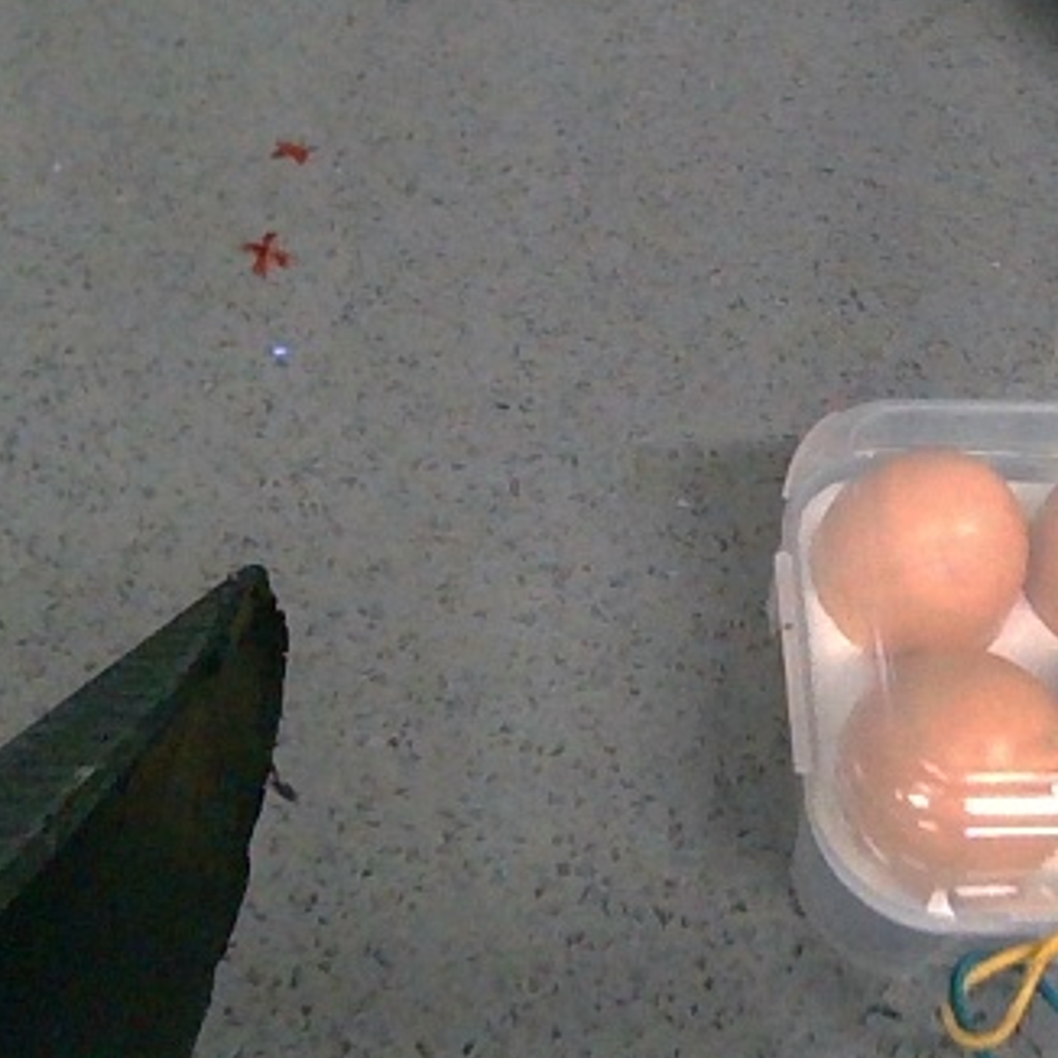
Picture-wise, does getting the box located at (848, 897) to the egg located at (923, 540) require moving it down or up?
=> up
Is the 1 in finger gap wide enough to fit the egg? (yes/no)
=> no
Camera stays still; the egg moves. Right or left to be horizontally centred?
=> left
